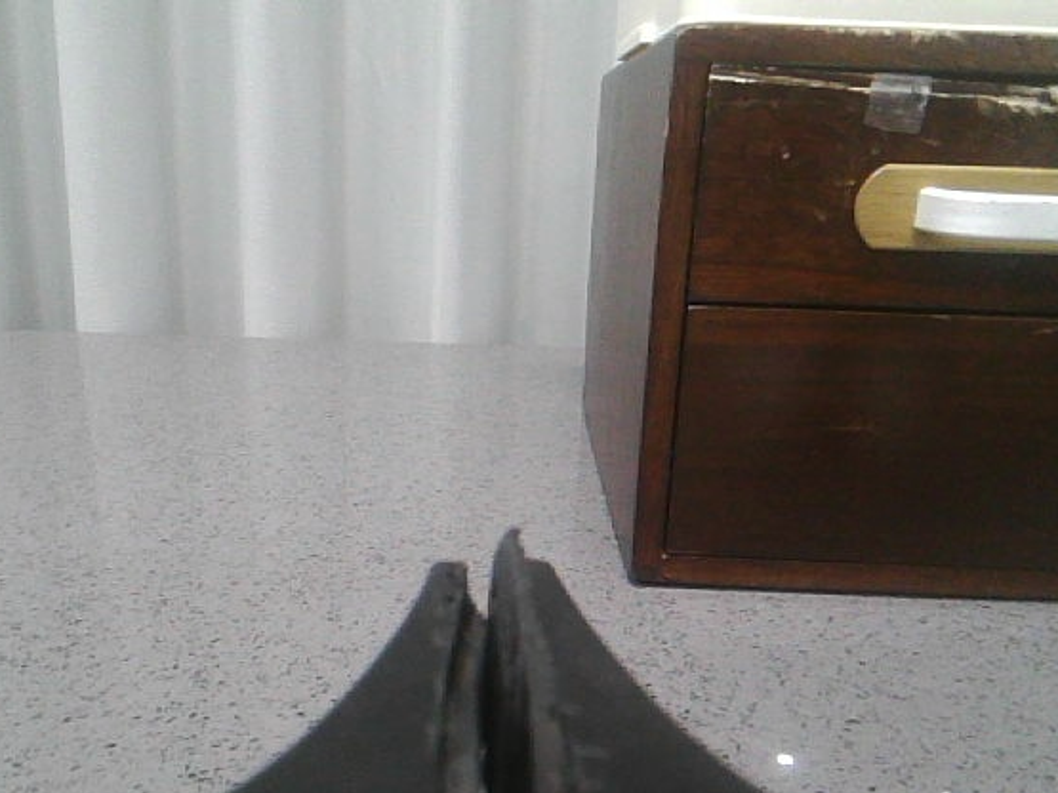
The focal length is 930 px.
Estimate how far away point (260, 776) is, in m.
0.069
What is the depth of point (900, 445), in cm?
35.4
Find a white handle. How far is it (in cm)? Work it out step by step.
Pixel: (965, 214)
Edges: (1007, 241), (1010, 194)
Apparent span = sqrt((1010 - 1007)**2 + (241 - 194)**2) = 47 px
True span ~ 1.5 cm
Depth = focal length * true span / apparent span = 930 * 1.5 / 47 = 29.7 cm
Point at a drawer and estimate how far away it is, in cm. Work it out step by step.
Pixel: (847, 437)
Edges: (883, 565), (894, 312)
Apparent span = sqrt((894 - 883)**2 + (565 - 312)**2) = 253 px
True span ~ 10.0 cm
Depth = focal length * true span / apparent span = 930 * 10.0 / 253 = 36.8 cm
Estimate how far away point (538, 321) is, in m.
0.792
